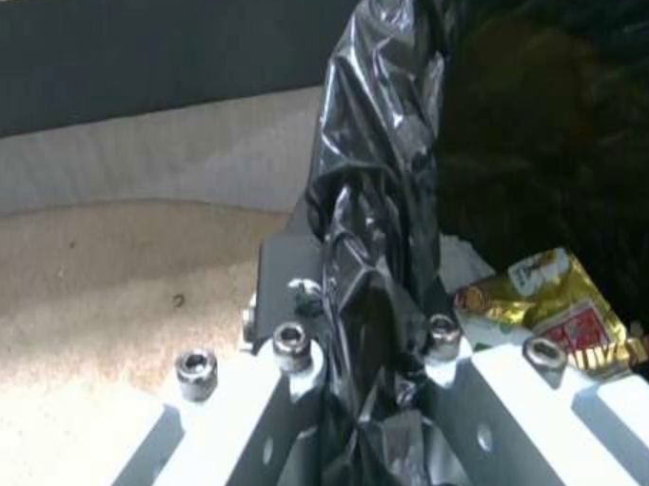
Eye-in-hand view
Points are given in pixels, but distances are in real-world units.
<question>Please give distance of pixel x=87, y=68 from pixel x=169, y=293.</question>
<answer>Best guess: 0.249 metres.</answer>
<question>What is the distance between the camera and pixel x=87, y=68?</question>
<answer>Pixel x=87, y=68 sits about 0.439 metres away.</answer>
<question>How far is pixel x=108, y=104 from me, looking through this camera?</question>
<answer>Approximately 0.473 metres.</answer>
